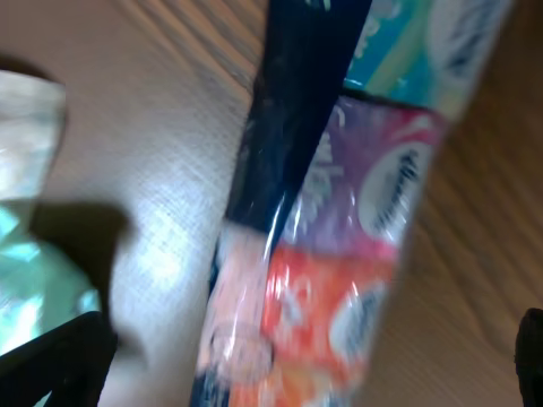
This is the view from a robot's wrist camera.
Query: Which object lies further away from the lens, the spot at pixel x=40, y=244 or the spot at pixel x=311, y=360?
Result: the spot at pixel x=40, y=244
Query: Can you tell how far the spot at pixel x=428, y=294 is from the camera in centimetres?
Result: 20.5 centimetres
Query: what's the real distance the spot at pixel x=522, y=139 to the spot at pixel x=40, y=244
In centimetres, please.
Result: 23.4 centimetres
